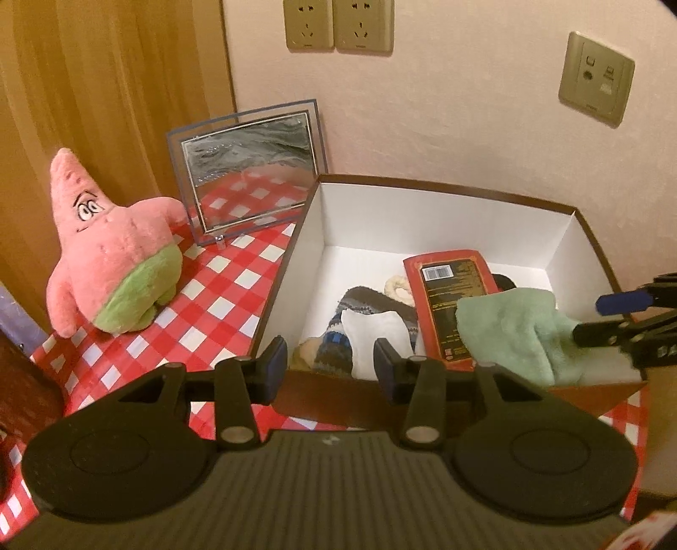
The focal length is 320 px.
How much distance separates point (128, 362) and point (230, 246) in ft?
0.731

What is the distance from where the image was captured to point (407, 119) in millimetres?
383

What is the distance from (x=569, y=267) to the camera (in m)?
0.324

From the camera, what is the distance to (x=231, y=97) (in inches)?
19.92

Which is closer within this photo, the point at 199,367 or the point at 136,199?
the point at 199,367

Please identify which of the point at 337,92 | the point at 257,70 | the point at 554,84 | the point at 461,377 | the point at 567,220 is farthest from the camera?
the point at 257,70

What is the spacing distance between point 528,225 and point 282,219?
13.93 inches

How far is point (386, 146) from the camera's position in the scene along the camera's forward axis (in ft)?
1.405

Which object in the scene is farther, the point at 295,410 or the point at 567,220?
the point at 567,220

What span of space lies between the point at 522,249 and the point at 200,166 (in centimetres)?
45.7

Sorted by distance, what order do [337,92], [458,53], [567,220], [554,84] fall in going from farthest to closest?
[337,92] > [567,220] > [458,53] > [554,84]

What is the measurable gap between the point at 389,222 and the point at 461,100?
0.184 meters

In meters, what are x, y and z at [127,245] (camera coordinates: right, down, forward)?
(-0.225, -0.026, 0.298)

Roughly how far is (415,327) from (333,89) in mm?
346

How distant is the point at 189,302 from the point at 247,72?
1.297ft

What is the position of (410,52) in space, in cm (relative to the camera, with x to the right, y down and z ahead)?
(9.9, -26.8, 31.6)

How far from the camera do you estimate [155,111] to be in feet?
1.275

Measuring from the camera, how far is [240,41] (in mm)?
421

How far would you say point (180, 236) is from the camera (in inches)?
18.43

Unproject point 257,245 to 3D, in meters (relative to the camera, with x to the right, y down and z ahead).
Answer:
(-0.107, -0.034, 0.453)

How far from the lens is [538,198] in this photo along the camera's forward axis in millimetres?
339

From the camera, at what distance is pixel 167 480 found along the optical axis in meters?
0.042

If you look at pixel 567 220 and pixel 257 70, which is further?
pixel 257 70
